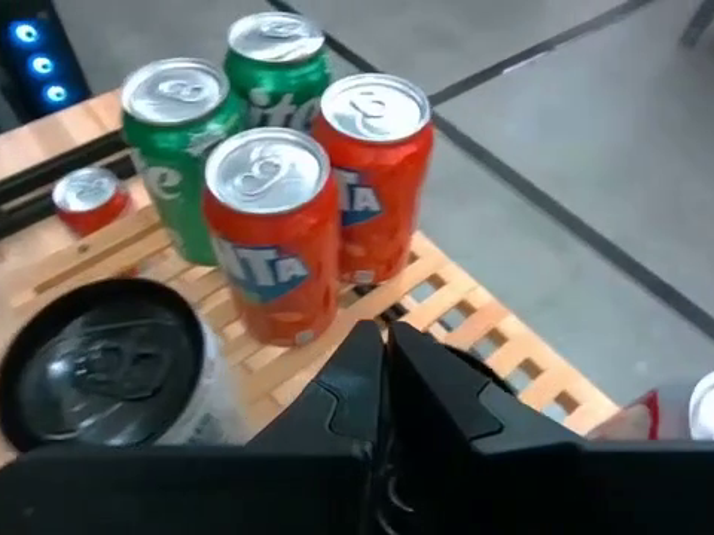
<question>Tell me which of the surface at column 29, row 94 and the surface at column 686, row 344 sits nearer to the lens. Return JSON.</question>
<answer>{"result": "surface at column 686, row 344"}</answer>
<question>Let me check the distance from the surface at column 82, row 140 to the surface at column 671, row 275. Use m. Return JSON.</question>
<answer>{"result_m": 1.71}</answer>
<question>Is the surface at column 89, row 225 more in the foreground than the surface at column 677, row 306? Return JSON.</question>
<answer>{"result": true}</answer>
